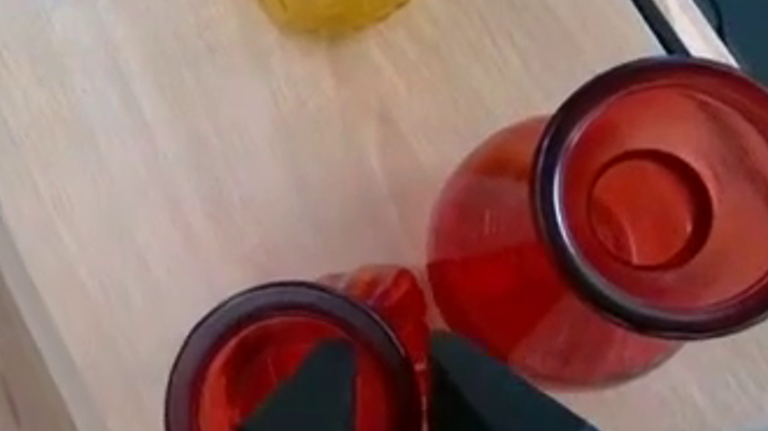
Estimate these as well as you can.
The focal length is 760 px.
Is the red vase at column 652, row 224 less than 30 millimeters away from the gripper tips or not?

no

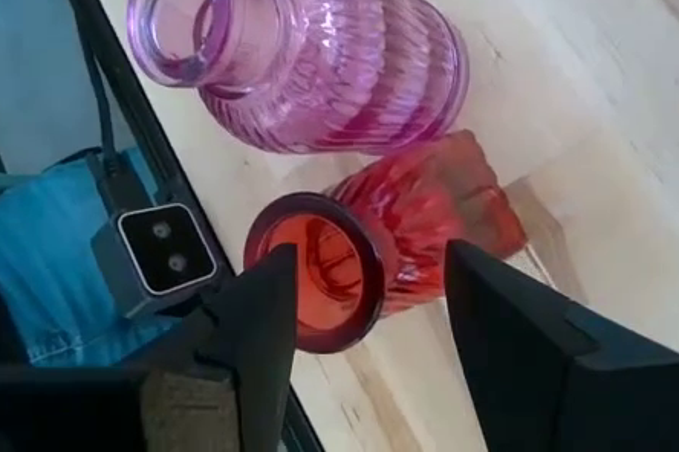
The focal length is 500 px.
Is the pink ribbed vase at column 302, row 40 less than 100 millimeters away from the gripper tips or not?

yes

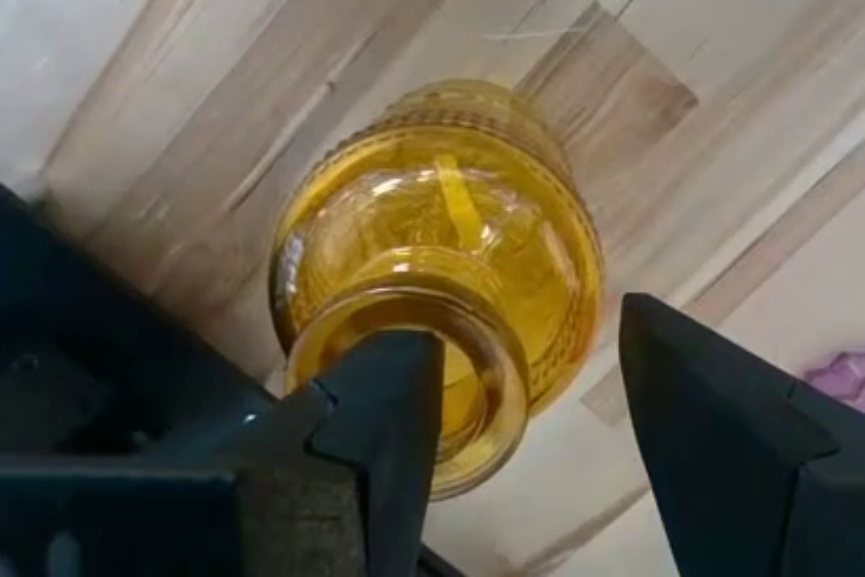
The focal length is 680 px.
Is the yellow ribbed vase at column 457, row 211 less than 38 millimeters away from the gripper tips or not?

yes

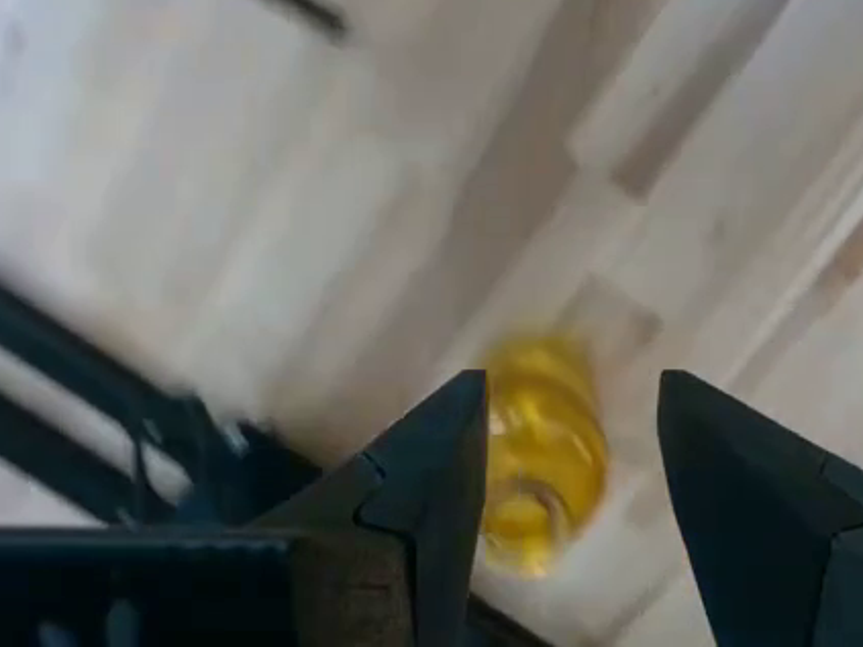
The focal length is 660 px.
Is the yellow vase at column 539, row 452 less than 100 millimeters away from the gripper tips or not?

no

